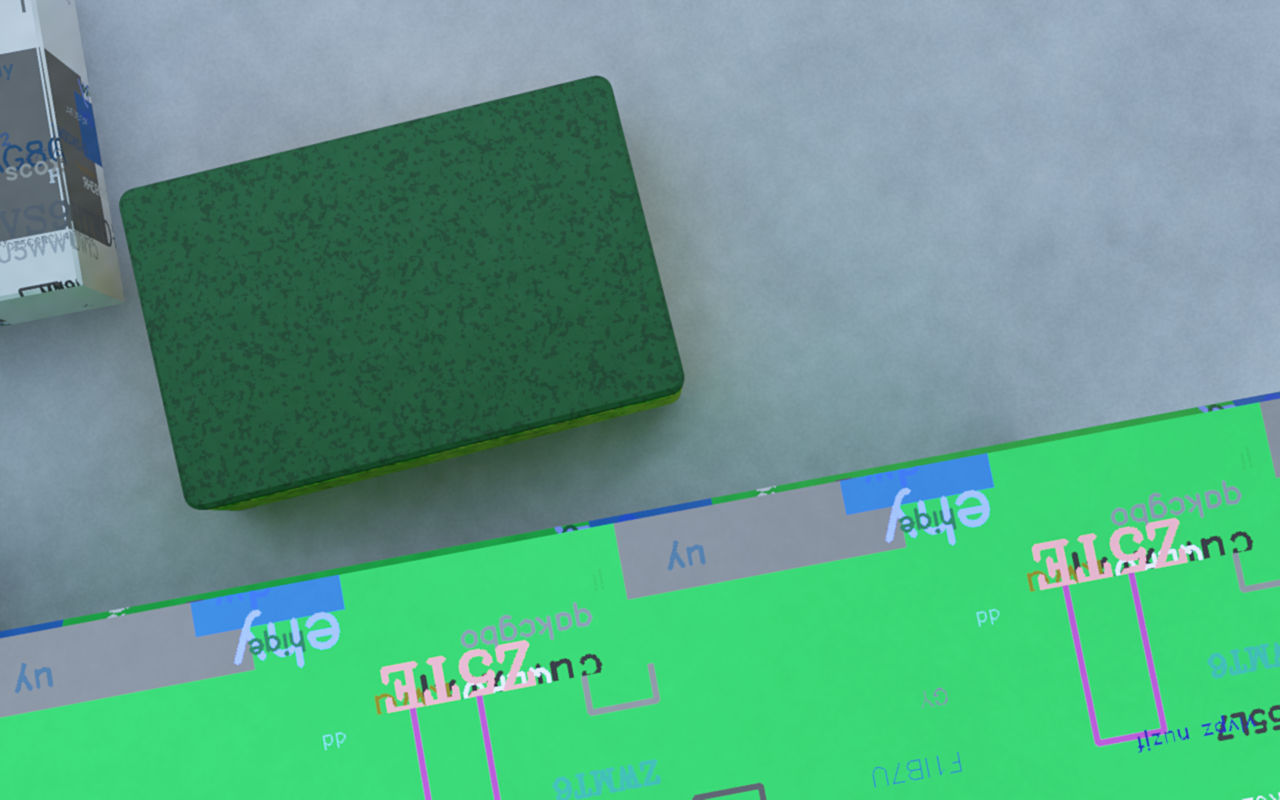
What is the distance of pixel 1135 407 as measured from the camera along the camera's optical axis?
33.7cm

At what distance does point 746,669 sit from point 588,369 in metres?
0.142

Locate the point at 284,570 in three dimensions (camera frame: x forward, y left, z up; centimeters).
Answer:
(33.5, 7.8, -3.7)

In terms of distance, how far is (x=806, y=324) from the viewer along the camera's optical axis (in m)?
0.339

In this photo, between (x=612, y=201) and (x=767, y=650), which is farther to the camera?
(x=612, y=201)

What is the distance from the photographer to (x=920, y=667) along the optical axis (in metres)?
0.171

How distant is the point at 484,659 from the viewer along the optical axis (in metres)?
0.172

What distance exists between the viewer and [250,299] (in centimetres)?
30.8

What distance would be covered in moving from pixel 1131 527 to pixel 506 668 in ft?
0.237

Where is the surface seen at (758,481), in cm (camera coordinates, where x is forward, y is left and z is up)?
(33.6, -2.6, -1.8)

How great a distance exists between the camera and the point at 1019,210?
0.341 m

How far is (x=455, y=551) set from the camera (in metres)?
0.173

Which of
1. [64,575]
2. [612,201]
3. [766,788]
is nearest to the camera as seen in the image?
[766,788]

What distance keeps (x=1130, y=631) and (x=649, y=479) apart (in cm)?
17.3

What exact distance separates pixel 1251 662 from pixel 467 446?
0.582 feet

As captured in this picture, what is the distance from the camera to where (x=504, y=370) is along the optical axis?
307mm

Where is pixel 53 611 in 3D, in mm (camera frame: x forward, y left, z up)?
(335, 129, -46)

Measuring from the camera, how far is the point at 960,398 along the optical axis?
1.107 feet

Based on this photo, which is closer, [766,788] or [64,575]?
[766,788]

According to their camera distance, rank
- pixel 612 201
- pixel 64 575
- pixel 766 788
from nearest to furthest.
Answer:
1. pixel 766 788
2. pixel 612 201
3. pixel 64 575

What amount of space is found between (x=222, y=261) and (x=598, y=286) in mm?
76

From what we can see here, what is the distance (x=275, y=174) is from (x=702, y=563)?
17.2 cm
